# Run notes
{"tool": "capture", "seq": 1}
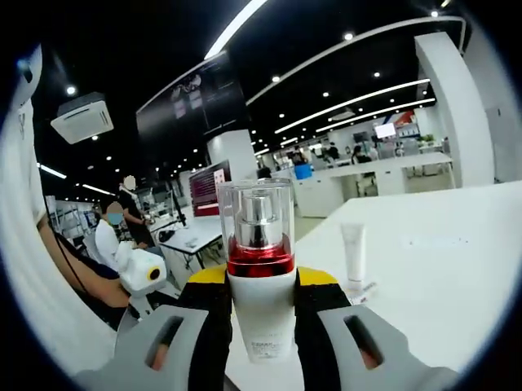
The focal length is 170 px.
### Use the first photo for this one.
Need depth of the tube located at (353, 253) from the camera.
Roughly 32.5 centimeters.

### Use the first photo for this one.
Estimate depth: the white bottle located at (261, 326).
Roughly 8.1 centimeters.

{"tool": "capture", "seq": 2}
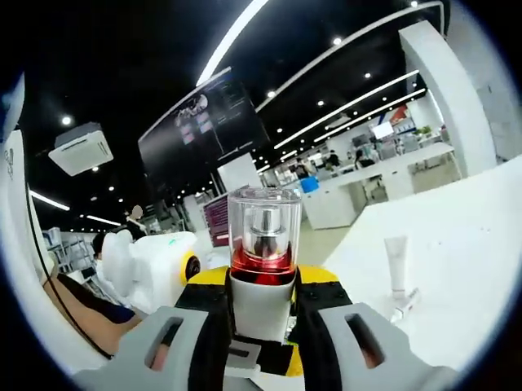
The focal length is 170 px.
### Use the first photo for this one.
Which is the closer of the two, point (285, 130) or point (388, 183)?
Point (388, 183).

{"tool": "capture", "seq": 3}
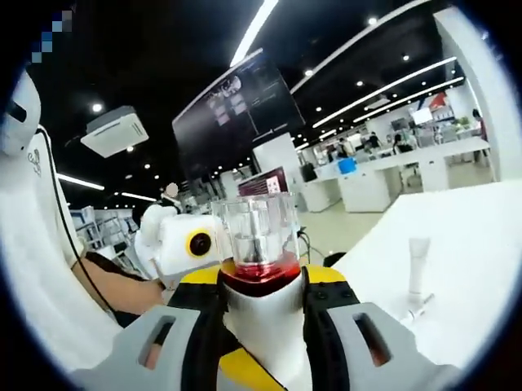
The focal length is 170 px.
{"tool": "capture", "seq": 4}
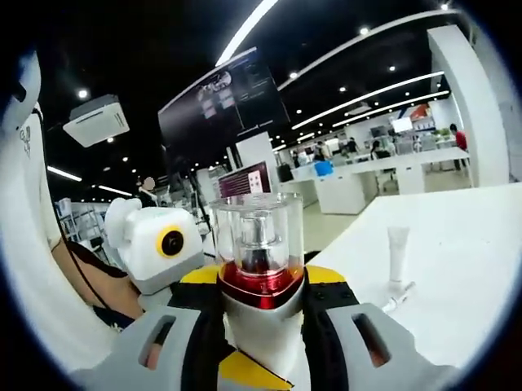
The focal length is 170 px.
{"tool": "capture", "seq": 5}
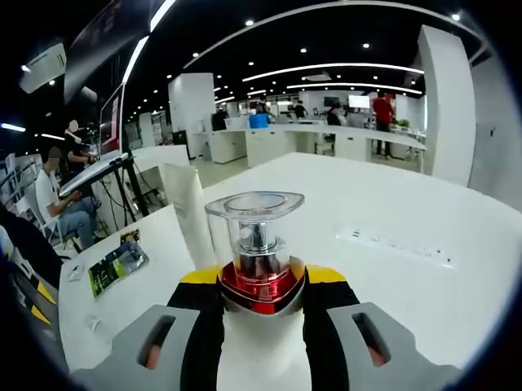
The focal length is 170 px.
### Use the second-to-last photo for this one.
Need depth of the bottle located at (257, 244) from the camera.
Roughly 7.7 centimeters.

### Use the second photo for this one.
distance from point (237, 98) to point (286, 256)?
Roughly 59.0 centimeters.

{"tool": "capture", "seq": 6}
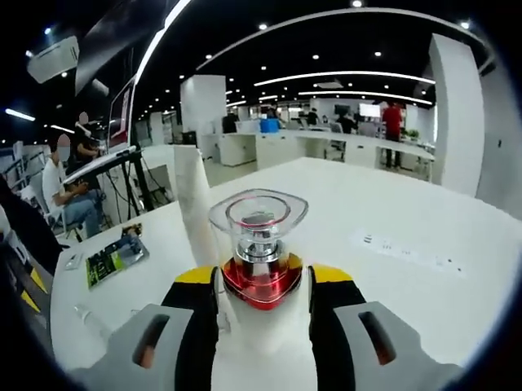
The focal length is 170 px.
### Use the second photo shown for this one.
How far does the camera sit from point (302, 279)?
Roughly 8.4 centimeters.

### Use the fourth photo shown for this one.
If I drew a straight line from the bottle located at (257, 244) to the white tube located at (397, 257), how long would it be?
Roughly 39.9 centimeters.

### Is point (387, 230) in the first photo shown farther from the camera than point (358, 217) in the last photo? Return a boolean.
True

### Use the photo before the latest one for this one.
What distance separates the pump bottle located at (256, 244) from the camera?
Roughly 7.6 centimeters.

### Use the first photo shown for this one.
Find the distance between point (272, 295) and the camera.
Roughly 8.0 centimeters.

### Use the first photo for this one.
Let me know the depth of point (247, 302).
Roughly 8.1 centimeters.

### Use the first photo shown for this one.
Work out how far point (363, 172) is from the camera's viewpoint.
Roughly 212.9 centimeters.

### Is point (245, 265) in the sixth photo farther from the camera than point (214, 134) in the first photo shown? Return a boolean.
False

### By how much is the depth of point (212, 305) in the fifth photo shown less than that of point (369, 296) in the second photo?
27.8 centimeters.

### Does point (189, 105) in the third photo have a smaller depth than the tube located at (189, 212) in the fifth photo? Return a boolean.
False

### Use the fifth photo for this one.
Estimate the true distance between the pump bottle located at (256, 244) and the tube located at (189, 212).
Roughly 8.2 centimeters.

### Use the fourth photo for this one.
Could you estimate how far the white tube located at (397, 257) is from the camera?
Roughly 28.7 centimeters.

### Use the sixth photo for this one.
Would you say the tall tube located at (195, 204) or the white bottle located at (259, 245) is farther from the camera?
The tall tube.

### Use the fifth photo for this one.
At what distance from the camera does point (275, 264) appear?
Roughly 7.7 centimeters.

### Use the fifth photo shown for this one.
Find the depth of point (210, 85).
Roughly 394.3 centimeters.

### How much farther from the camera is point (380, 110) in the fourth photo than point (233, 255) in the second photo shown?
404.8 centimeters.

